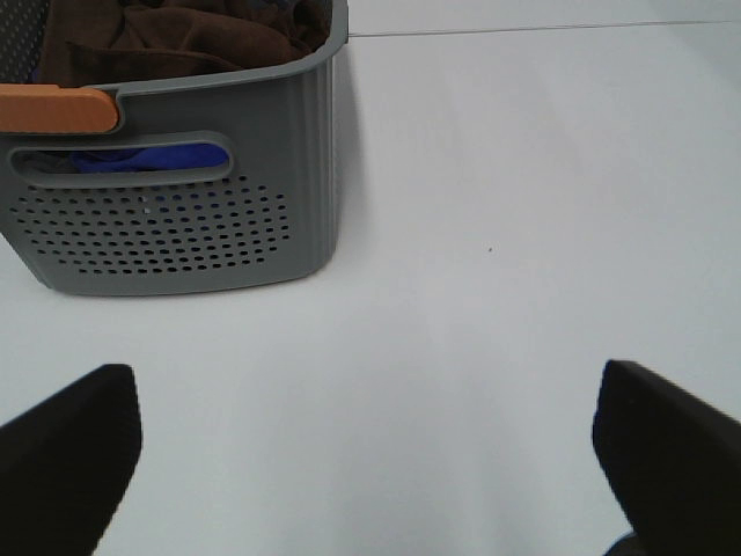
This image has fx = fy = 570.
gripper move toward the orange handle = Left by 6.0 inches, then up by 1.4 inches, then forward by 7.8 inches.
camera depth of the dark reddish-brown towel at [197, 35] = 18.9 inches.
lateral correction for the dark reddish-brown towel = Left.
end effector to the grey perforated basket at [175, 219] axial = 10.0 inches.
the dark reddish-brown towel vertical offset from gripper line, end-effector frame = Up by 2.8 inches.
